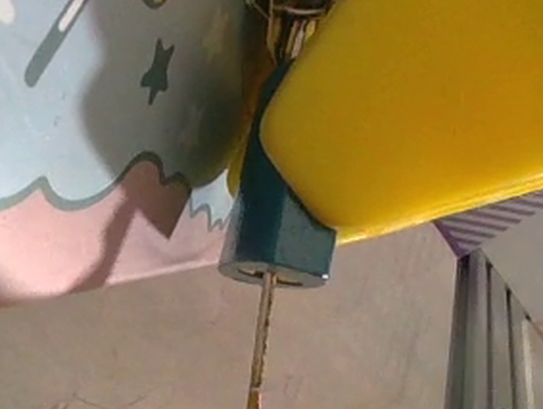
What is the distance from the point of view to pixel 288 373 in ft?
0.99

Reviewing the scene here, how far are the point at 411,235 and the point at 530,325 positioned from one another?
204 millimetres

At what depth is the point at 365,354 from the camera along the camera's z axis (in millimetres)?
366

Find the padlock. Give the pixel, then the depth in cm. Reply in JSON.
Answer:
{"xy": [273, 244], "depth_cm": 8.7}

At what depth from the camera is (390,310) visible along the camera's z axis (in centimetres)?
42.2

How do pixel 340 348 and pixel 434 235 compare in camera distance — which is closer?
pixel 340 348

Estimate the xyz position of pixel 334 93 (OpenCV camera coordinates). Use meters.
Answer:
(0.007, -0.012, 0.081)

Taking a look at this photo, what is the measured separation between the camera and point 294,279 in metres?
0.09

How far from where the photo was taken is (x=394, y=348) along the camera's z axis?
1.309 feet

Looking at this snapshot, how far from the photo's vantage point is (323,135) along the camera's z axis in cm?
8.3

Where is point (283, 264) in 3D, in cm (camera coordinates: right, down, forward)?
(0.1, 0.7, 8.7)

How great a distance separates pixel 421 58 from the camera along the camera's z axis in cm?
7.7

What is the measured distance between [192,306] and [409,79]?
0.671 ft

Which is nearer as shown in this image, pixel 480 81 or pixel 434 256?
pixel 480 81

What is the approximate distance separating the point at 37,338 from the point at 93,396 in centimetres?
2.3

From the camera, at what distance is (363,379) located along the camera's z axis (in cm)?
35.1

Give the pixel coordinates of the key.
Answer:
[258,360]
